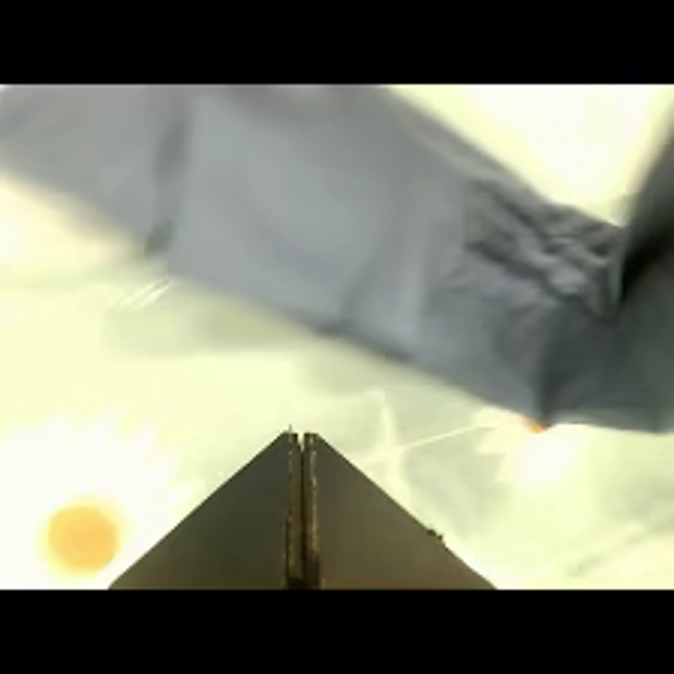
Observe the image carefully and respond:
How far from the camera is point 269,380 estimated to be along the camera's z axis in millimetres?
383

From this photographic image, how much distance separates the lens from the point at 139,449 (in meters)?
0.348

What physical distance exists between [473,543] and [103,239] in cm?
29.7

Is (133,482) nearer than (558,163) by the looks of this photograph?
Yes

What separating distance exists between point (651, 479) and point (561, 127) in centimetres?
27.9

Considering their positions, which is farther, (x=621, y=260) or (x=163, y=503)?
(x=621, y=260)

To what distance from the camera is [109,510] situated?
0.341m

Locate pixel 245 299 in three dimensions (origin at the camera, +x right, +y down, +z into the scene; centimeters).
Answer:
(-3.5, -2.5, 37.3)

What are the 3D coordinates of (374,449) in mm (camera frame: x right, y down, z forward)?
(35, 59, 421)

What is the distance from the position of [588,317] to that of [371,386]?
0.642 feet

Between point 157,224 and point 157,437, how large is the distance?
0.339 ft

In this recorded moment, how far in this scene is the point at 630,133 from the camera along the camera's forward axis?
53.0 cm

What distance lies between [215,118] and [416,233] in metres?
0.139

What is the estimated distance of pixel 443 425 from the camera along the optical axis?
44.8 cm

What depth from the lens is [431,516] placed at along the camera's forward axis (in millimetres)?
445

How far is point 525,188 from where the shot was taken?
47.5cm

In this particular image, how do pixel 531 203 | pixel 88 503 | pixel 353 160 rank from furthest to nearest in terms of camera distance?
1. pixel 531 203
2. pixel 353 160
3. pixel 88 503

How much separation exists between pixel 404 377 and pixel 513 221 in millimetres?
133

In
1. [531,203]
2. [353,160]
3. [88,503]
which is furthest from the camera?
[531,203]

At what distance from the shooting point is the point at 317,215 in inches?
15.44

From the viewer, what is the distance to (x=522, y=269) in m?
0.478

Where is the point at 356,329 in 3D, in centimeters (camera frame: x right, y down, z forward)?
(2.4, -1.1, 41.1)
